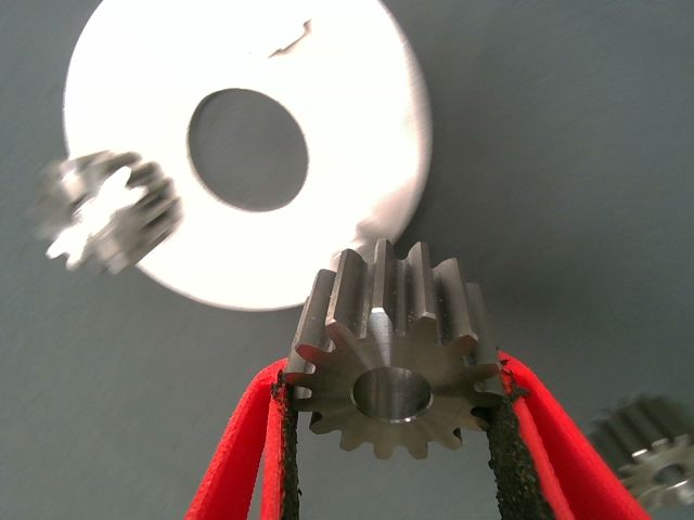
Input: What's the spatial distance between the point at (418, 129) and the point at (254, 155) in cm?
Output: 6.5 centimetres
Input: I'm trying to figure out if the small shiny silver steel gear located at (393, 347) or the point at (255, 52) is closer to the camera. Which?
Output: the small shiny silver steel gear located at (393, 347)
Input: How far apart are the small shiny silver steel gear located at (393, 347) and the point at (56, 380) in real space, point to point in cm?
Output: 21.0 centimetres
